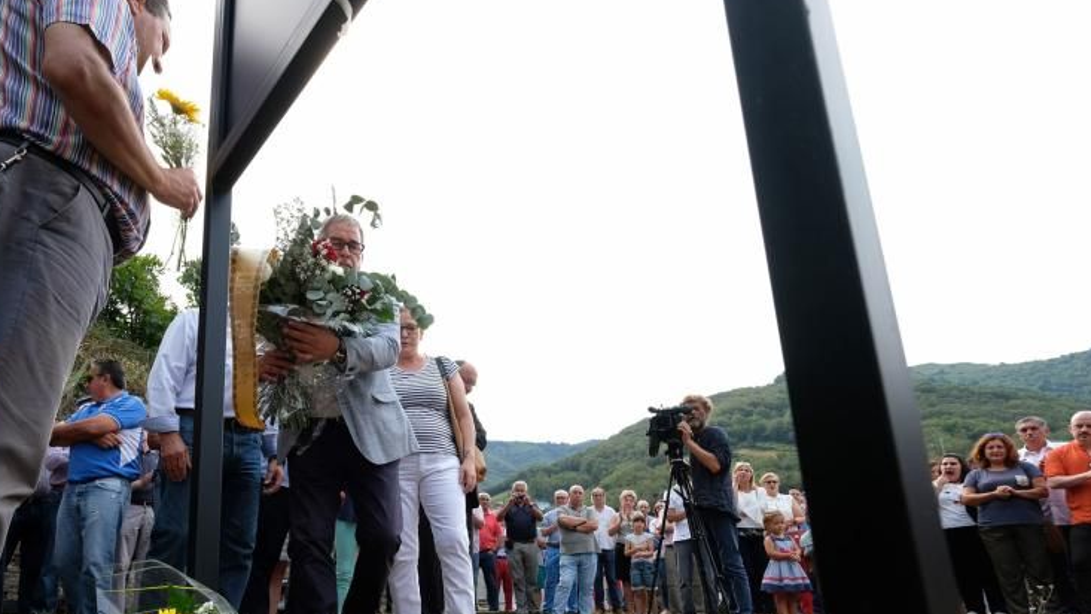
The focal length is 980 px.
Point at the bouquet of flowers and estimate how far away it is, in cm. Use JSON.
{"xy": [320, 303], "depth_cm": 326.2}
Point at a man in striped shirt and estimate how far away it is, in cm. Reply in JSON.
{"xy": [36, 300], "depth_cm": 208.6}
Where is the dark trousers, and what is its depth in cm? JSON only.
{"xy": [319, 537], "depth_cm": 330.9}
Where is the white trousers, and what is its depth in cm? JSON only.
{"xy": [448, 546], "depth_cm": 405.2}
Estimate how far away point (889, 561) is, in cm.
105.5
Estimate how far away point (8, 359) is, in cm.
205.1
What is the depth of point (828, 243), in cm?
110.1
